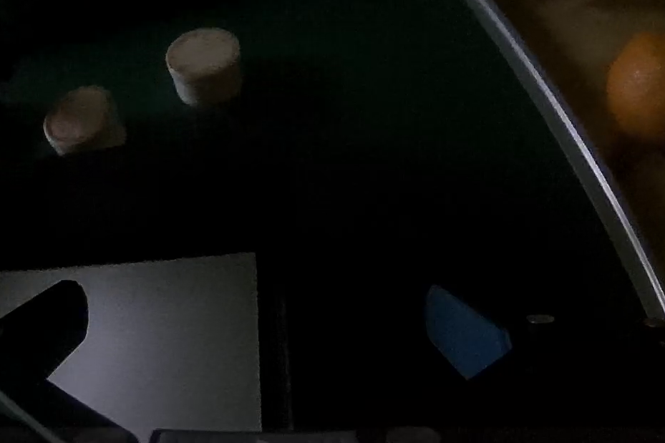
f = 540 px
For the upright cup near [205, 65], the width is 1.5 inches.
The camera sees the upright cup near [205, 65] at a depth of 11.0 inches.
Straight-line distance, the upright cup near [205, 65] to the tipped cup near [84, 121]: 2.7 inches.
